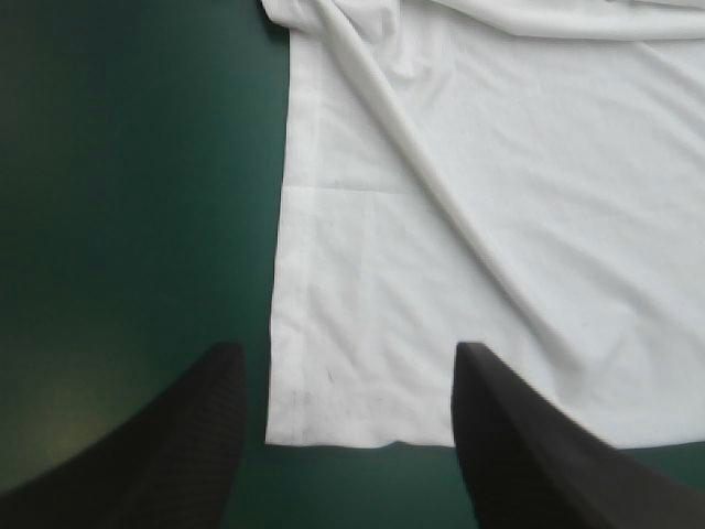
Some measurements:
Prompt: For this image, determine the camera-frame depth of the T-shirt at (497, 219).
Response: ~14.0 in

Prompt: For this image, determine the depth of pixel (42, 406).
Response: ~12.5 in

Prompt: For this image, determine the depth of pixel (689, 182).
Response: ~14.6 in

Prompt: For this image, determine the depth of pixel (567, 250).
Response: ~14.0 in

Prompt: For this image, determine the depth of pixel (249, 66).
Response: ~14.3 in

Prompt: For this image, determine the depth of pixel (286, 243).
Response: ~13.5 in

